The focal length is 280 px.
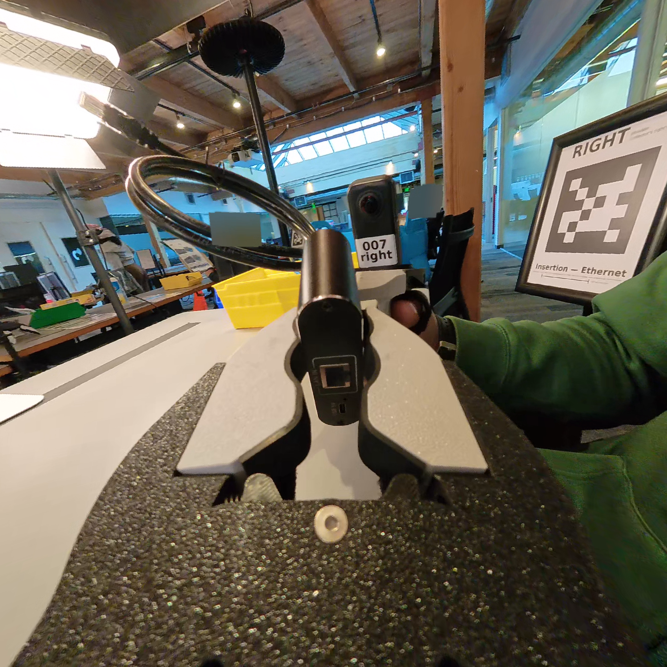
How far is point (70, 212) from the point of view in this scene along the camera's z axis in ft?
2.222

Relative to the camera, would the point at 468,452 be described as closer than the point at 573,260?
Yes

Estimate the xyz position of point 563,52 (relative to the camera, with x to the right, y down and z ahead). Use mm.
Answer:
(2911, -3553, 3545)

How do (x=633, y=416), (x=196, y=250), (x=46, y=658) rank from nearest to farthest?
(x=46, y=658)
(x=633, y=416)
(x=196, y=250)

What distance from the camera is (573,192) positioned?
0.527 meters

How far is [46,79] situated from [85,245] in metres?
0.353

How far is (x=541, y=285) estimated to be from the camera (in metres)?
0.591

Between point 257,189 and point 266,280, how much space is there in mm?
403

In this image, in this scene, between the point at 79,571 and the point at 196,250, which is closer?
the point at 79,571

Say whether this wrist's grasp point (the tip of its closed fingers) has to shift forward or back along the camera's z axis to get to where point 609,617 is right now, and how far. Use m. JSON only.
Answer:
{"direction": "back", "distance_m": 0.101}

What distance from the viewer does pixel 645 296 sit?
0.284 m

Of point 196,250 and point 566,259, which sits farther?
point 196,250

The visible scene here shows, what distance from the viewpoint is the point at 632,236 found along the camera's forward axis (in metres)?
0.436

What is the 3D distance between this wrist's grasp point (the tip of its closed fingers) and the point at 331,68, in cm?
617.7

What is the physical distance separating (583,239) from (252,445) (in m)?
0.678

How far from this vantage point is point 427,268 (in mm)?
1073

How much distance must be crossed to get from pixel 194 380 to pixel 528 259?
0.714m

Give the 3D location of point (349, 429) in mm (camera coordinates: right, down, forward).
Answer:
(15, 89, 258)

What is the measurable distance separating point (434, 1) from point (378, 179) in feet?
15.721

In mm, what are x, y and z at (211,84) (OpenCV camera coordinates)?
(-1930, -3917, 4410)

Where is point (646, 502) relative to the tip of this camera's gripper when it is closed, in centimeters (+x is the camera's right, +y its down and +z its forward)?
(21.2, 12.4, 4.5)

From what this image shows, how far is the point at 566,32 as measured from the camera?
9.095ft

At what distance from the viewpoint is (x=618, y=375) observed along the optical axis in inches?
11.56

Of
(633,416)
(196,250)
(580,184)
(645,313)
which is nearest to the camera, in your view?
(645,313)

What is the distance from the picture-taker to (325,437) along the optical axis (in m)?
0.254

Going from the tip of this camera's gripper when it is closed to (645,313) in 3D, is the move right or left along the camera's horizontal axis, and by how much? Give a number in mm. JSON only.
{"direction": "right", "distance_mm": 314}

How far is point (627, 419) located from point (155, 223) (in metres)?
0.462
